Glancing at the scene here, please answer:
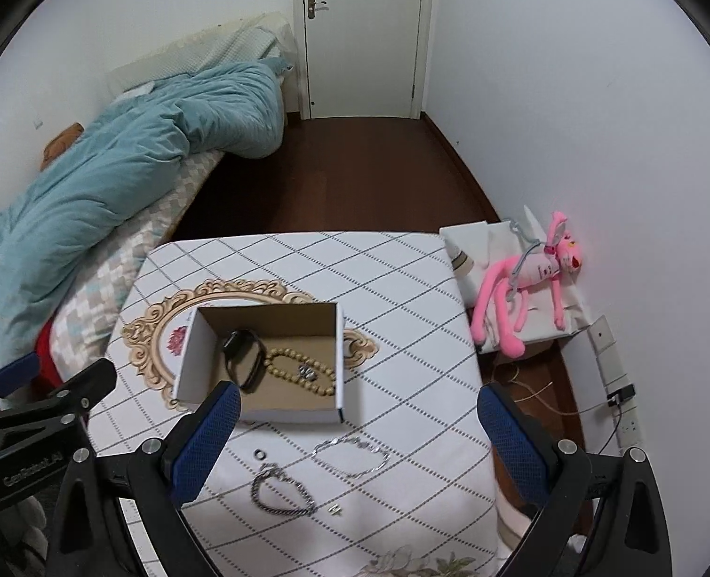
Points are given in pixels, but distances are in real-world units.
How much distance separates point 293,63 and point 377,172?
1152 mm

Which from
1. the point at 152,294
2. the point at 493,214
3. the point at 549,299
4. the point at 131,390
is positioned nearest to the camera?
the point at 131,390

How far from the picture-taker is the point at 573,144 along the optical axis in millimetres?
572

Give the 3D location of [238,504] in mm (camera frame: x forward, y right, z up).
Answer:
(237, -131, -237)

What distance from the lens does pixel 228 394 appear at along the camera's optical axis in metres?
0.09

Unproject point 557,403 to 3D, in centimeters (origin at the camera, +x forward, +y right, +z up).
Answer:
(69.6, 63.6, -35.2)

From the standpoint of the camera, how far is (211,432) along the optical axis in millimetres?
78

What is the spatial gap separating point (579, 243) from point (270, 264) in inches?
30.95

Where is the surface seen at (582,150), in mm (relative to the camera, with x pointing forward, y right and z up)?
(542, 614, 385)

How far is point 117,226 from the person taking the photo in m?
0.49

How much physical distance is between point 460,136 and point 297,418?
1628 millimetres

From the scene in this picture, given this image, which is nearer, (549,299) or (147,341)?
(147,341)

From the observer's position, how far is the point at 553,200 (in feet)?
2.37

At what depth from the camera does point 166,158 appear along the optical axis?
52.4cm

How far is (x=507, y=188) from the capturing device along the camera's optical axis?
3.275ft

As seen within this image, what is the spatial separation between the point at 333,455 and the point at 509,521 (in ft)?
0.84

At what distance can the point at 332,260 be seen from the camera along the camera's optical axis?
0.45 meters

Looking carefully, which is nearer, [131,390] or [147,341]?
[131,390]

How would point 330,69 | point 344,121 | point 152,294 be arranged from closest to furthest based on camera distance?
point 152,294, point 330,69, point 344,121

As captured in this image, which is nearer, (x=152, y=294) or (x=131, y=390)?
(x=131, y=390)

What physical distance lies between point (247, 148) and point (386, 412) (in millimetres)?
1025

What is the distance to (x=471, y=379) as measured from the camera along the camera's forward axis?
33.3 cm

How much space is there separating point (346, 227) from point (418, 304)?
0.84 metres
